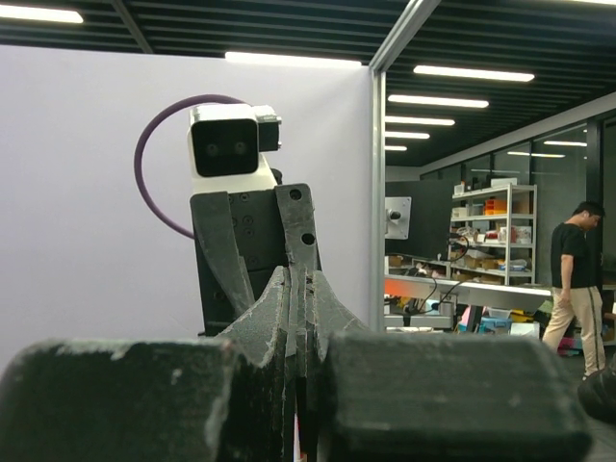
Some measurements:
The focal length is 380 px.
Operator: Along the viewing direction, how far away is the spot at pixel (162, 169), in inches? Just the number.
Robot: 31.7
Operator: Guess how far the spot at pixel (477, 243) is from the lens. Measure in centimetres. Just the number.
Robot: 541.4
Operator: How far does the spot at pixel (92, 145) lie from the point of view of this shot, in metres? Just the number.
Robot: 0.785
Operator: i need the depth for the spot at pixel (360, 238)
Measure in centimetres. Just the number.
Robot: 87.4
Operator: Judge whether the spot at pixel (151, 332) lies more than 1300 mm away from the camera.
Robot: no
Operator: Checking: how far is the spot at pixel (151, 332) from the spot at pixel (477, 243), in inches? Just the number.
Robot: 211.7
